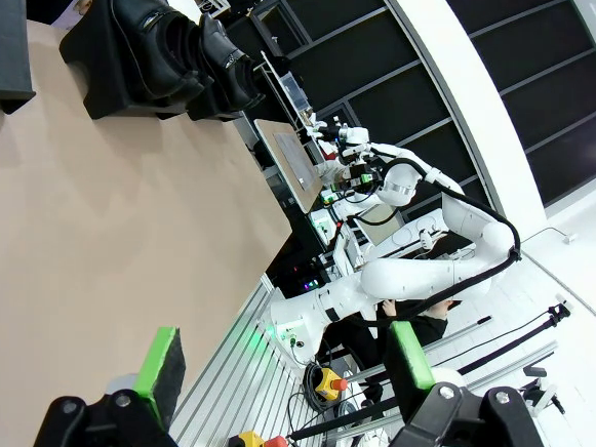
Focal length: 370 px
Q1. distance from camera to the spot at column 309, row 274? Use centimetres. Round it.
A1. About 262 centimetres.

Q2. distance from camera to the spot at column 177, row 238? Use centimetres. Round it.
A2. About 57 centimetres.

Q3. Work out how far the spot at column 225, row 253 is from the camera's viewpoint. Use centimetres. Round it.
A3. About 70 centimetres.

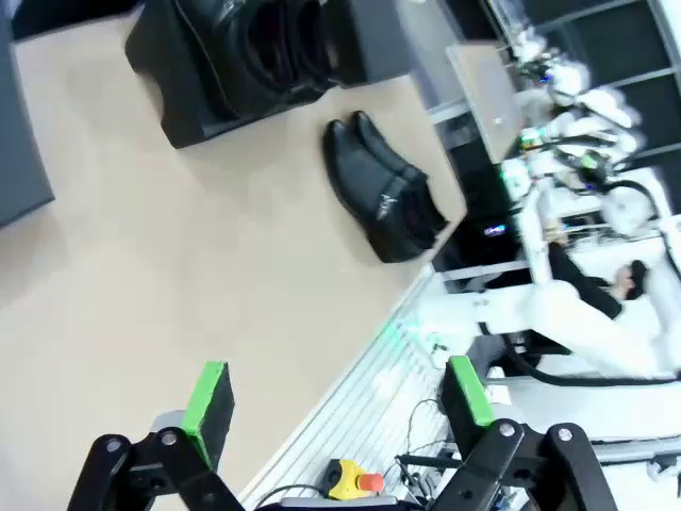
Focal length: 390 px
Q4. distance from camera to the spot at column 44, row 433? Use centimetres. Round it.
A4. About 26 centimetres.

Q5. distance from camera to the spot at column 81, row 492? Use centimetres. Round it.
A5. About 7 centimetres.

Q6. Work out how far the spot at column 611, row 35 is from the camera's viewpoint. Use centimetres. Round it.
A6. About 273 centimetres.

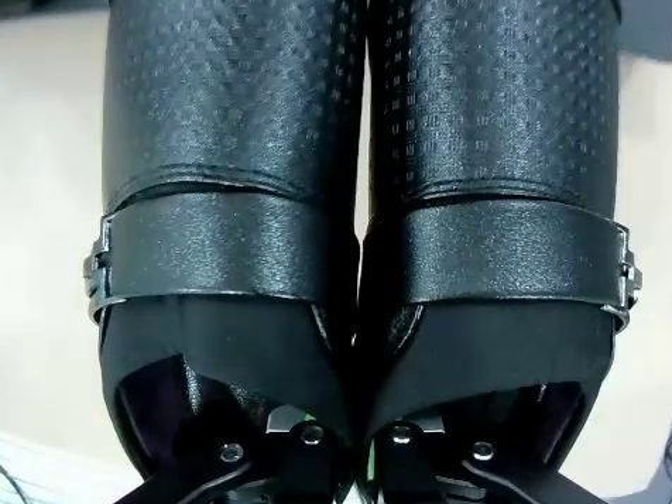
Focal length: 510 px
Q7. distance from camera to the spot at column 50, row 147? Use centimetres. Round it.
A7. About 38 centimetres.

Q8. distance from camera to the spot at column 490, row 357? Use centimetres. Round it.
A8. About 10 centimetres.

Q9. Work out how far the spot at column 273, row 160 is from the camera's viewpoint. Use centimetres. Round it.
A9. About 10 centimetres.

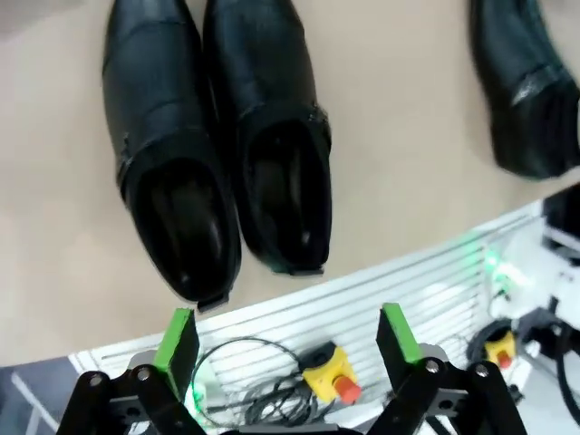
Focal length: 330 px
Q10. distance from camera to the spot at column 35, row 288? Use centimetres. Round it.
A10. About 26 centimetres.

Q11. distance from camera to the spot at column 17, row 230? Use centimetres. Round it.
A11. About 24 centimetres.

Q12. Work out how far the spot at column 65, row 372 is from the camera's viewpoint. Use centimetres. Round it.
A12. About 123 centimetres.

